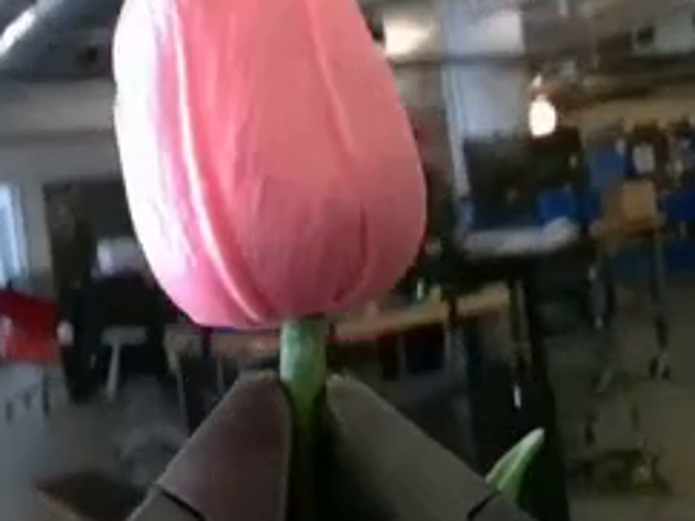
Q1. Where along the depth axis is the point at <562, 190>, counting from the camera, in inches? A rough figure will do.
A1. 197 inches

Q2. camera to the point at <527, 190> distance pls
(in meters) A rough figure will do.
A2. 4.95 meters

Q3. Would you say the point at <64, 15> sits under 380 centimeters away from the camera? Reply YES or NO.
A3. NO

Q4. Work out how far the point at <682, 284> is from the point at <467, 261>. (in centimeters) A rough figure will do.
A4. 181 centimeters

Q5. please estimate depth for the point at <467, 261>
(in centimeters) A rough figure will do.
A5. 461 centimeters

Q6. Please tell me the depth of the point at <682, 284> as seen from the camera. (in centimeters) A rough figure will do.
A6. 577 centimeters

